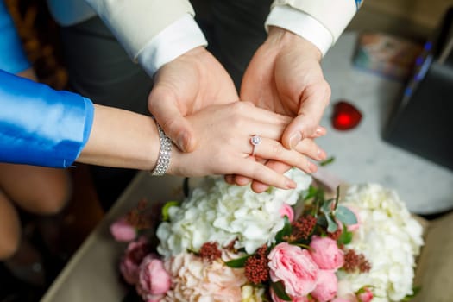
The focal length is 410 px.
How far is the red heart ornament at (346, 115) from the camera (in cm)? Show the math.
Endpoints: (331, 116), (362, 116)
Actual span ~ 10.8 cm
Span in the image = 362 - 331 = 31 px
Distance = focal length * actual span / span in the image = 410 * 10.8 / 31 = 142.8 cm
